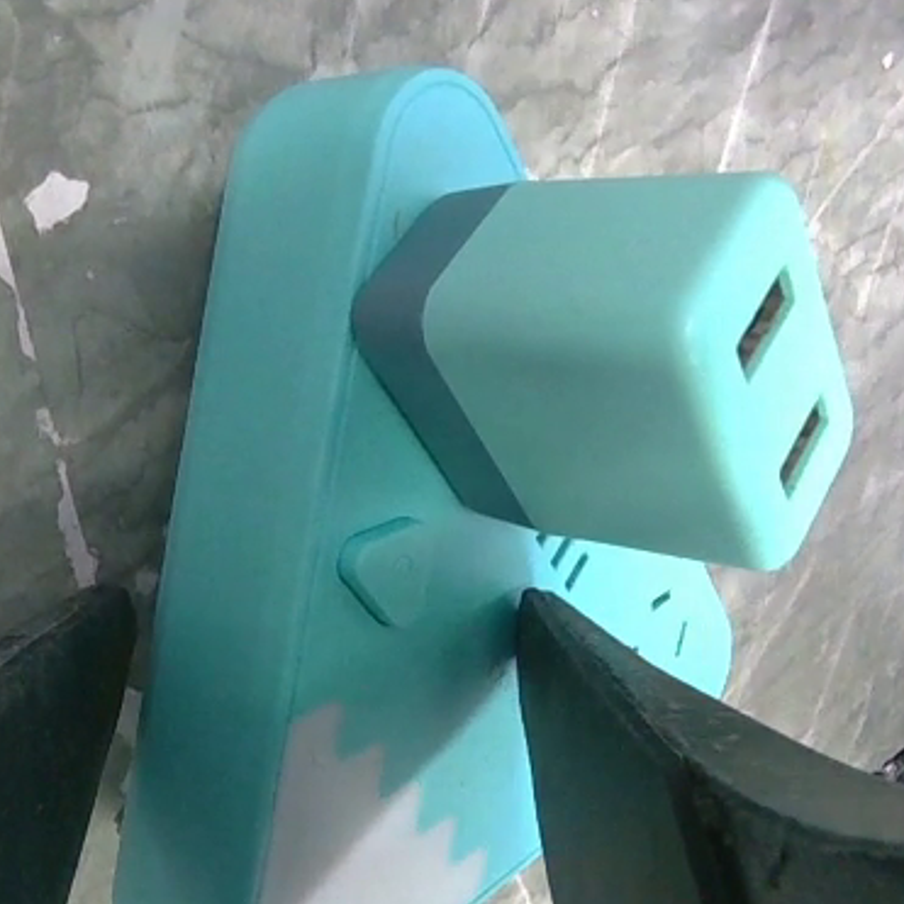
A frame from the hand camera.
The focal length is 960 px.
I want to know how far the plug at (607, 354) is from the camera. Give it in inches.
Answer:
3.5 in
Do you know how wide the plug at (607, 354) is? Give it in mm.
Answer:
51 mm
